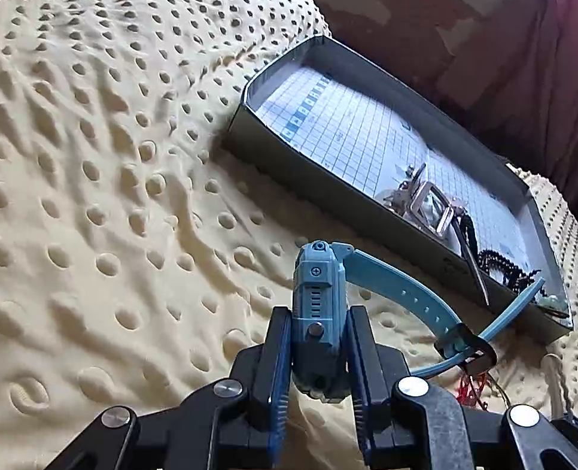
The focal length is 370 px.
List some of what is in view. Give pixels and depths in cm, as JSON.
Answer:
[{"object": "light blue watch", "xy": [318, 303], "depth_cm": 11.3}]

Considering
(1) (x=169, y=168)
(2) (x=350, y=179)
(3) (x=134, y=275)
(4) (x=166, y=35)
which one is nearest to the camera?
(3) (x=134, y=275)

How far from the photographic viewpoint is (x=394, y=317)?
8.21 inches

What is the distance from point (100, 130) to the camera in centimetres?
14.8

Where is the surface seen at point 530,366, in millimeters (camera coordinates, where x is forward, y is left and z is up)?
(244, -198, -112)

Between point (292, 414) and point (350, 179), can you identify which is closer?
point (292, 414)

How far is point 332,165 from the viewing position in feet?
0.934

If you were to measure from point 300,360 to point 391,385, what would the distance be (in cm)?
3.3

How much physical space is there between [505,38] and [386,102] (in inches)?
33.36

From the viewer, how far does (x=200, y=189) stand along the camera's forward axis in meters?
0.194

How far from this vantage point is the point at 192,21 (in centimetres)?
26.8

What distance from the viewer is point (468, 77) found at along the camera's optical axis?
96.2 centimetres

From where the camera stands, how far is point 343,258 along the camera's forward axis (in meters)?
0.137

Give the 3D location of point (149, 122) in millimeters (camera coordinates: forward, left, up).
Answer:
(185, 77, 60)

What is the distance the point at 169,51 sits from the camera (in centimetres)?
22.5

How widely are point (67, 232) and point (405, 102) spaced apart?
1.310 feet

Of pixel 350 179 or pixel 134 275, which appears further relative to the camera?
pixel 350 179

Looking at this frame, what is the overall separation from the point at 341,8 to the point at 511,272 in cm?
99.9
